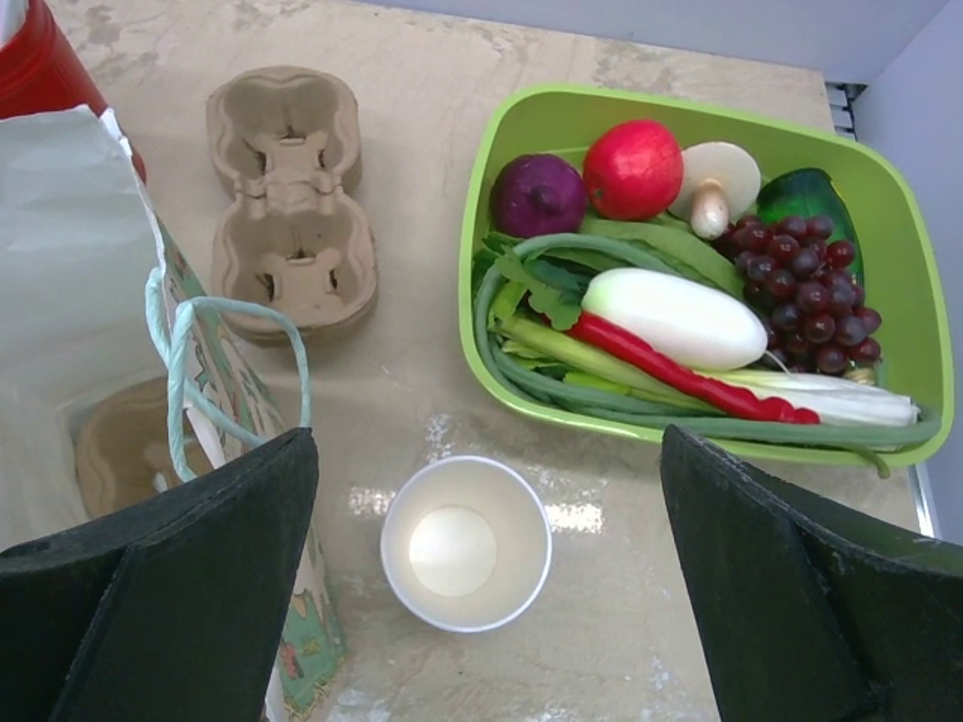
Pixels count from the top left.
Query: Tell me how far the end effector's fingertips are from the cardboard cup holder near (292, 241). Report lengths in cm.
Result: 33.0 cm.
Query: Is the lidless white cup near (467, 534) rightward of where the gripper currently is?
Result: Nope.
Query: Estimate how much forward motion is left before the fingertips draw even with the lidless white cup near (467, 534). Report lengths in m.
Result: 0.093 m.
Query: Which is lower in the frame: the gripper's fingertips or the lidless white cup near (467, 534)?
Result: The lidless white cup near (467, 534).
